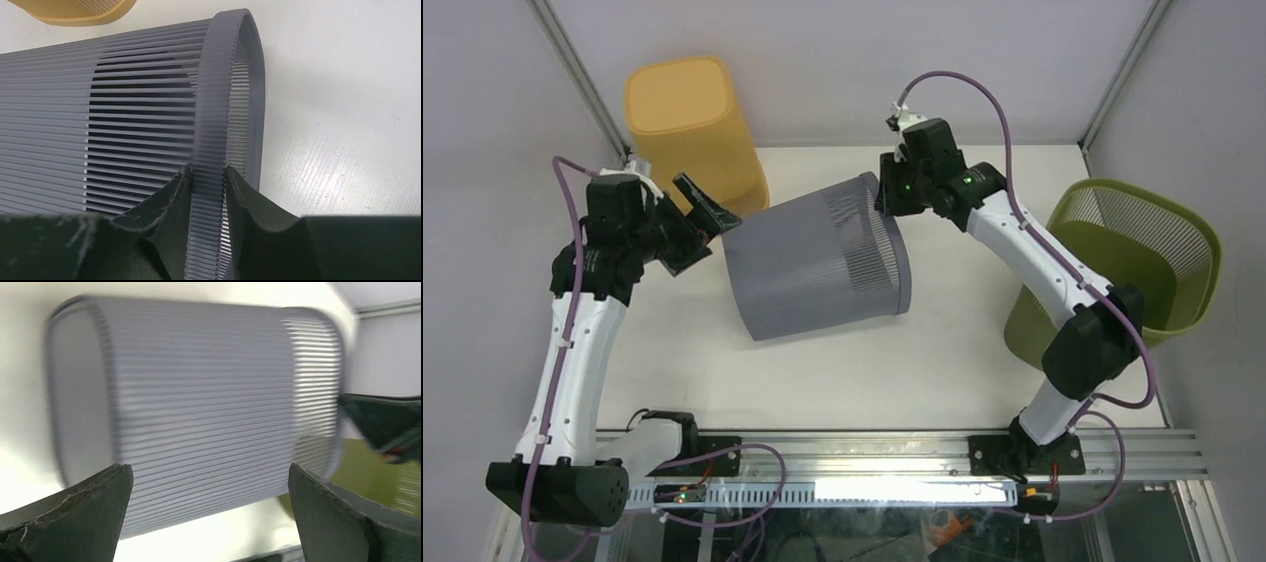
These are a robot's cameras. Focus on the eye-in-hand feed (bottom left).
[INFO] gripper advance to level with the container at column 204, row 403: 0.095 m
